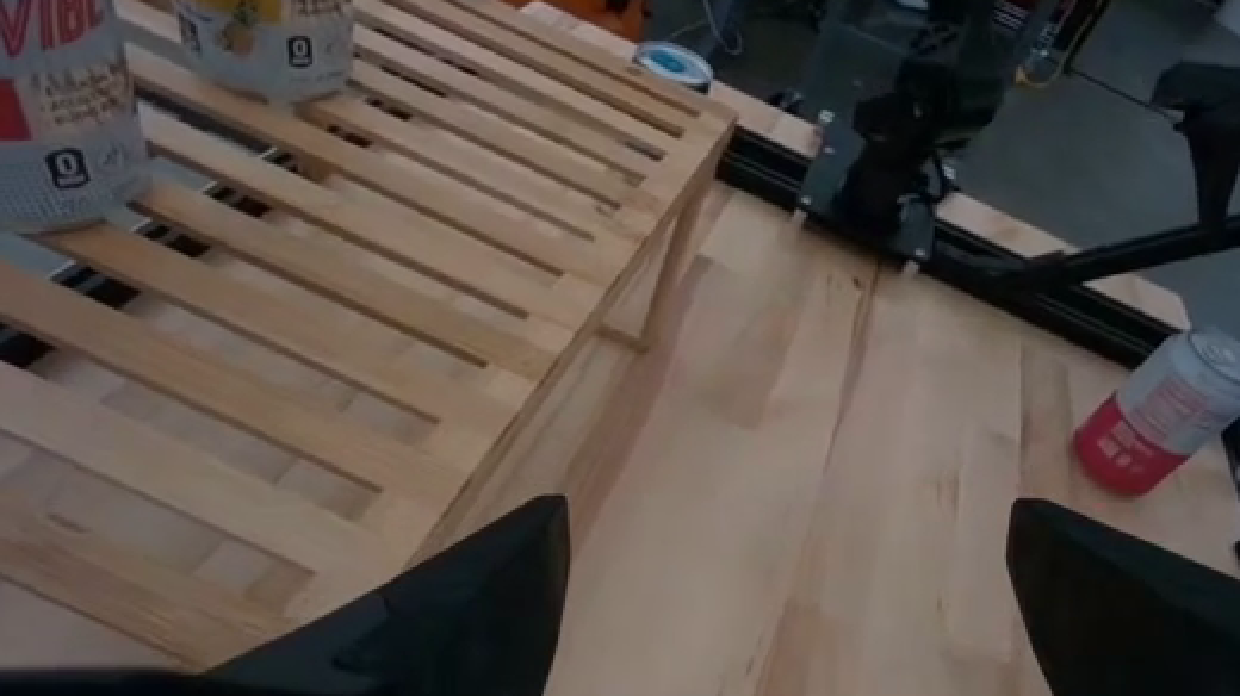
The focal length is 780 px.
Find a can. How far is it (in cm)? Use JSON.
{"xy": [1193, 387], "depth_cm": 48.7}
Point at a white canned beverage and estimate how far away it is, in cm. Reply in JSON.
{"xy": [265, 17], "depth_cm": 25.3}
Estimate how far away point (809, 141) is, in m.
0.780
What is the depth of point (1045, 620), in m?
0.097
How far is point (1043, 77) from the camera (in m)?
4.045
